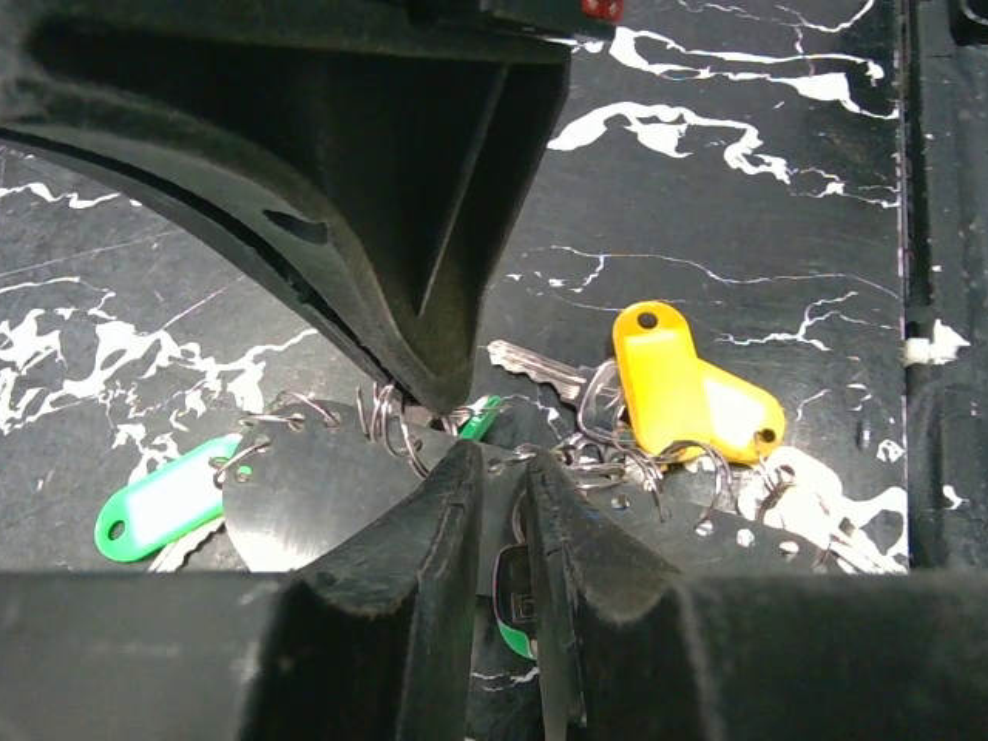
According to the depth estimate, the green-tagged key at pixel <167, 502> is 19.0 cm from the camera.
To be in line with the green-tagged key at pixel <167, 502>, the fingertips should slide 9.6 cm left.
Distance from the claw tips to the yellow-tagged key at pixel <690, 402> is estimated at 5.9 cm.
